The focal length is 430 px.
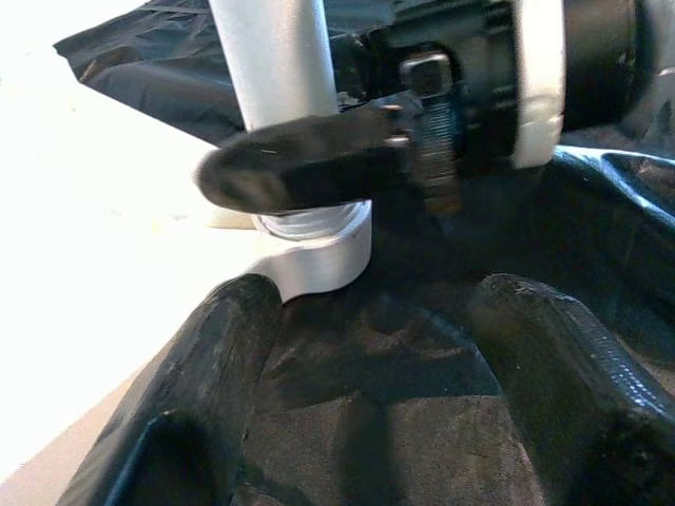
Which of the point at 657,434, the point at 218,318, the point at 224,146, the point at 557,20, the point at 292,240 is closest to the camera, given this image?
the point at 657,434

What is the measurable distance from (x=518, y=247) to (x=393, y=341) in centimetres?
7.3

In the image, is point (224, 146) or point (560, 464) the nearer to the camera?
point (560, 464)

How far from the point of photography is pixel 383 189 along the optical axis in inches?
4.87

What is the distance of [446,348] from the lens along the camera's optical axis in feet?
0.563

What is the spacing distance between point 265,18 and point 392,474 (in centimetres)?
14.7

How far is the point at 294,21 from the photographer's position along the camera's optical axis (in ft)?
0.402

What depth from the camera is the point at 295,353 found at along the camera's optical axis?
7.20 inches

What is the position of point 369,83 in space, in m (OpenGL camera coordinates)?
(0.010, 0.060, -0.154)

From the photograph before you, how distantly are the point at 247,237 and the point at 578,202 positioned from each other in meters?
0.154

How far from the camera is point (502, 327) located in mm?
86

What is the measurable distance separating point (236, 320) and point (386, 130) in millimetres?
67

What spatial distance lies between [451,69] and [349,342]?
0.370ft

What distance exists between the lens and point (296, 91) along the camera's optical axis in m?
0.133

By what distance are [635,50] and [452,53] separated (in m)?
0.043

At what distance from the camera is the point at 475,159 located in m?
0.125

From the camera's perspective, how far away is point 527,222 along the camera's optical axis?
20.3cm

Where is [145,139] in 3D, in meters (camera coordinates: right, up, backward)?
(-0.106, 0.061, -0.234)

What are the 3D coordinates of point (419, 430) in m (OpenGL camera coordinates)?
(0.028, -0.063, -0.152)

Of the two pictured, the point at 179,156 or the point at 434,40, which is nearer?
the point at 434,40

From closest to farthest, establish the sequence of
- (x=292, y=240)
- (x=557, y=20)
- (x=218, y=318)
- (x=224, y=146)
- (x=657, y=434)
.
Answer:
(x=657, y=434) < (x=218, y=318) < (x=557, y=20) < (x=224, y=146) < (x=292, y=240)

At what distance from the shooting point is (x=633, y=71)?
0.353 ft
